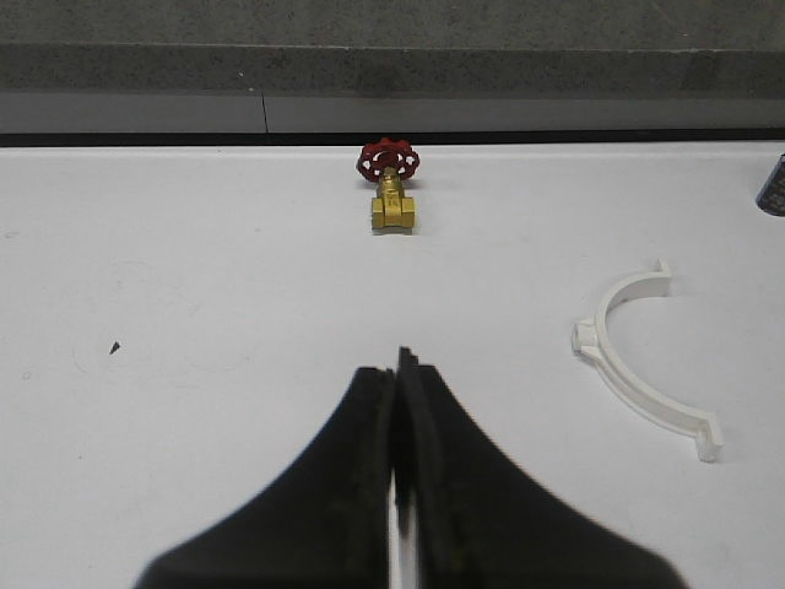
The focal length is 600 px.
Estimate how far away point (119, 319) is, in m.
0.406
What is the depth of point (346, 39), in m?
0.503
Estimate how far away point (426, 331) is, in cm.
41.0
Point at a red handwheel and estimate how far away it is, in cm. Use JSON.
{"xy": [385, 153], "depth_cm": 49.5}
